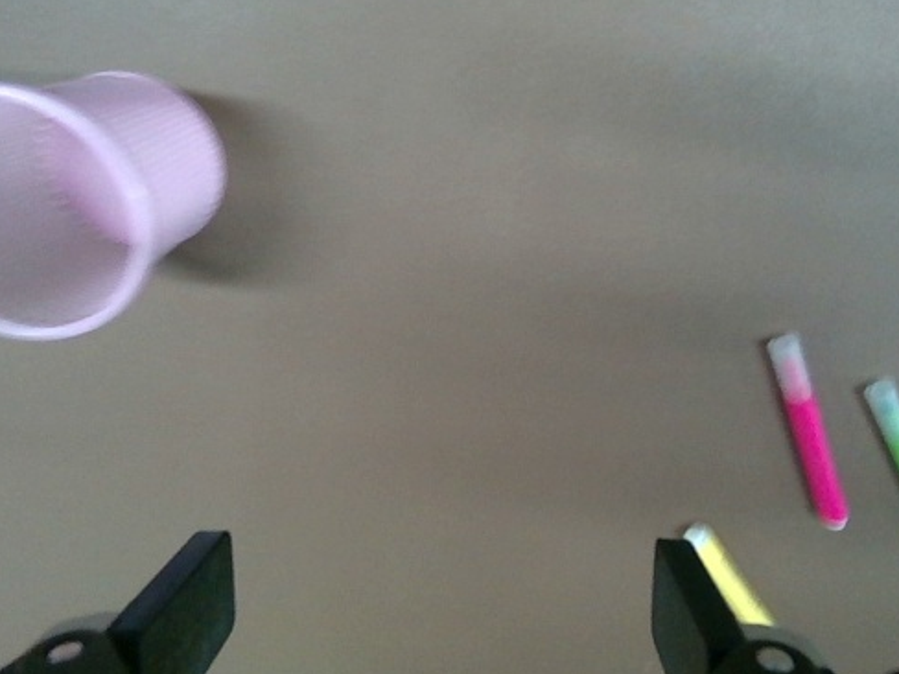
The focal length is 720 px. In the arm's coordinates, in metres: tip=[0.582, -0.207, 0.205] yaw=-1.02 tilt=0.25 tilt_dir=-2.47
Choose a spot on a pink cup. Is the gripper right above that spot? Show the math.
Pink cup: pixel (43, 199)
Going straight down, the gripper lands at: (453, 298)
Gap right in the picture ≈ -0.177 m
Gap up in the picture ≈ 0.059 m
Picture right, in the arm's axes = (cos(yaw), sin(yaw)) = (cos(-1.02), sin(-1.02)) = (0.523, -0.852)
Picture up, in the arm's axes = (-sin(yaw), cos(yaw)) = (0.852, 0.523)
Move = gap right · picture right + gap up · picture up = -0.177 · (0.523, -0.852) + 0.059 · (0.852, 0.523) = (-0.042, 0.182) m
Target = tip + move = (0.582, -0.207) + (-0.042, 0.182) = (0.540, -0.025) m
Length of the move = √((-0.042)² + 0.182²) = 0.187 m
Lined up (within 0.02 m)? 0.187 ≥ 0.02, so no
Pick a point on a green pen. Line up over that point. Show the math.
Green pen: pixel (881, 395)
Going straight down, the gripper lands at: (453, 298)
Gap right in the picture ≈ 0.231 m
Gap up in the picture ≈ -0.064 m
Picture right, in the arm's axes = (cos(yaw), sin(yaw)) = (cos(-1.02), sin(-1.02)) = (0.523, -0.852)
Picture up, in the arm's axes = (-sin(yaw), cos(yaw)) = (0.852, 0.523)
Move = gap right · picture right + gap up · picture up = 0.231 · (0.523, -0.852) + (-0.064) · (0.852, 0.523) = (0.066, -0.230) m
Target = tip + move = (0.582, -0.207) + (0.066, -0.230) = (0.648, -0.437) m
Length of the move = √(0.066² + (-0.230)²) = 0.239 m
Lined up before moving (within 0.02 m)? 0.239 ≥ 0.02, so no
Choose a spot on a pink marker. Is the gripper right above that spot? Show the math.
Pink marker: pixel (804, 413)
Going straight down, the gripper lands at: (453, 298)
Gap right in the picture ≈ 0.188 m
Gap up in the picture ≈ -0.073 m
Picture right, in the arm's axes = (cos(yaw), sin(yaw)) = (cos(-1.02), sin(-1.02)) = (0.523, -0.852)
Picture up, in the arm's axes = (-sin(yaw), cos(yaw)) = (0.852, 0.523)
Move = gap right · picture right + gap up · picture up = 0.188 · (0.523, -0.852) + (-0.073) · (0.852, 0.523) = (0.036, -0.198) m
Target = tip + move = (0.582, -0.207) + (0.036, -0.198) = (0.618, -0.405) m
Length of the move = √(0.036² + (-0.198)²) = 0.201 m
Lined up (within 0.02 m)? 0.201 ≥ 0.02, so no
